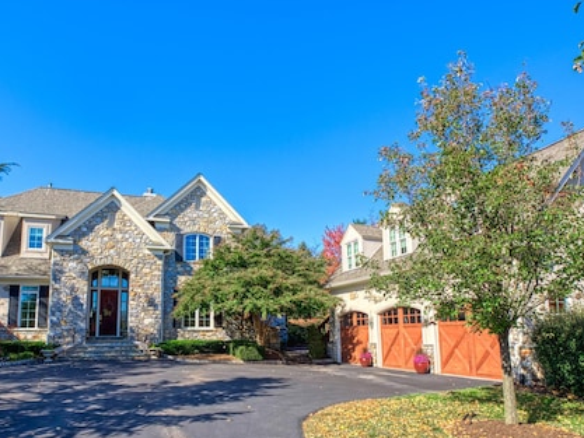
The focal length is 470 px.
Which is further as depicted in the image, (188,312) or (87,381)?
(188,312)

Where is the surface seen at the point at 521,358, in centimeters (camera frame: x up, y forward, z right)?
(-410, 1408, 669)

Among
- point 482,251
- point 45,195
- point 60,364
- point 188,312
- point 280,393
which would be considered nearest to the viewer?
point 482,251

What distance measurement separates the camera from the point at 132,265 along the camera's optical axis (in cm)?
2203

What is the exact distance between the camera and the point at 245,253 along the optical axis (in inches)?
838

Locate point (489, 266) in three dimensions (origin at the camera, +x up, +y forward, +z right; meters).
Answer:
(-0.82, 8.19, 3.36)

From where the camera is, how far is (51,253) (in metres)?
21.5

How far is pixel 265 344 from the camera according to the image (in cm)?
2366

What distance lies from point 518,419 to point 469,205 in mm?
4252

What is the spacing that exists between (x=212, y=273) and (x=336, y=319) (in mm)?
6392

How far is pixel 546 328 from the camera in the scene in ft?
41.6

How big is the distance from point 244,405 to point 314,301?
9.22m

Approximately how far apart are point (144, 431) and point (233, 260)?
1327cm

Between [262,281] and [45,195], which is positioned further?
[45,195]

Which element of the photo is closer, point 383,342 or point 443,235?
point 443,235

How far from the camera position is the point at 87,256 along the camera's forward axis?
2128 centimetres

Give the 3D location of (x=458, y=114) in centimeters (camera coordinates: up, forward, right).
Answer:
(234, 1066, 370)

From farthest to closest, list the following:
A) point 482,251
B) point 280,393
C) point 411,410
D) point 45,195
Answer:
point 45,195 → point 280,393 → point 411,410 → point 482,251

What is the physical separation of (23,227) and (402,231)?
68.2 ft

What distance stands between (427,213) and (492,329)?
2445mm

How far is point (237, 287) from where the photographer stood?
19419 millimetres

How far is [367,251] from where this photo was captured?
71.0 ft

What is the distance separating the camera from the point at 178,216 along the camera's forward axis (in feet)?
81.1
